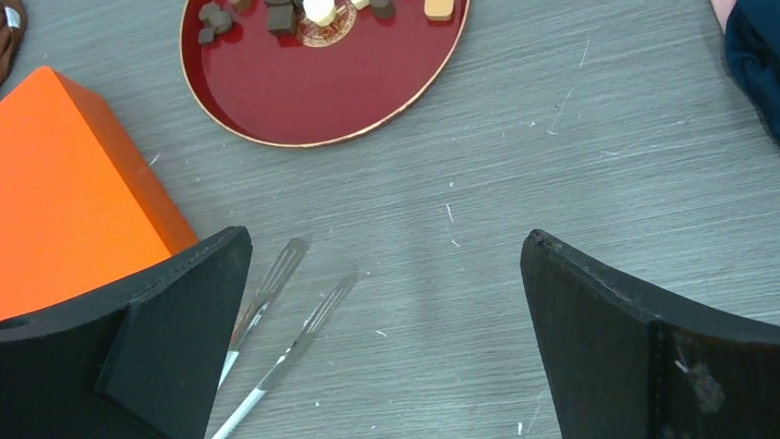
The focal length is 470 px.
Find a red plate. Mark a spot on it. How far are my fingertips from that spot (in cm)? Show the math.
Where the fingertips would meet: pixel (381, 240), depth ≈ 14.9 cm
Red plate: pixel (305, 90), depth ≈ 46.4 cm
Forward = object depth - fingertip depth = 46.4 - 14.9 = 31.5 cm
Right of the fingertips ≈ -8.1 cm
Down from the fingertips ≈ -10.9 cm
Total distance = √(forward² + right² + down²) = √(31.5² + (-8.1)² + (-10.9)²) = 34.3 cm
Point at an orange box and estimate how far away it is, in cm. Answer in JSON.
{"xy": [58, 216], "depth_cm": 40.6}
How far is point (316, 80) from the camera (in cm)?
46.5
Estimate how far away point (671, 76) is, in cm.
39.1
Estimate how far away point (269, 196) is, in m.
0.444
